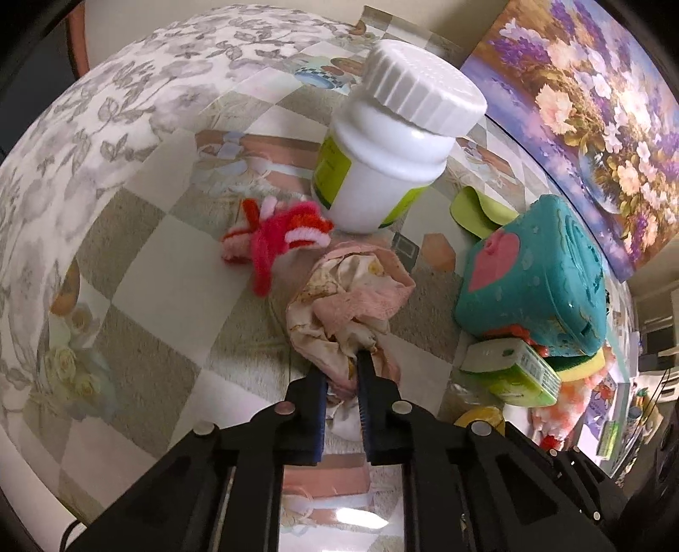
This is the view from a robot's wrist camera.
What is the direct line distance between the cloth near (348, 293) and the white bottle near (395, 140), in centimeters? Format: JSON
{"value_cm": 6.9}
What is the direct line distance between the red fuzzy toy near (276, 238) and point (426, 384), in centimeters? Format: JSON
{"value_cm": 11.6}
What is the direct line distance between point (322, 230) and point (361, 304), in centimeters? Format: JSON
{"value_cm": 4.1}
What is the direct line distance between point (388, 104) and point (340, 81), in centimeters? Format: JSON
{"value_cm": 19.5}
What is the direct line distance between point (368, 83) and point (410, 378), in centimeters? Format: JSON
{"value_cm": 14.5}
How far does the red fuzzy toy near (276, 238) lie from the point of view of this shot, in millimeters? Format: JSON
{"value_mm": 116}
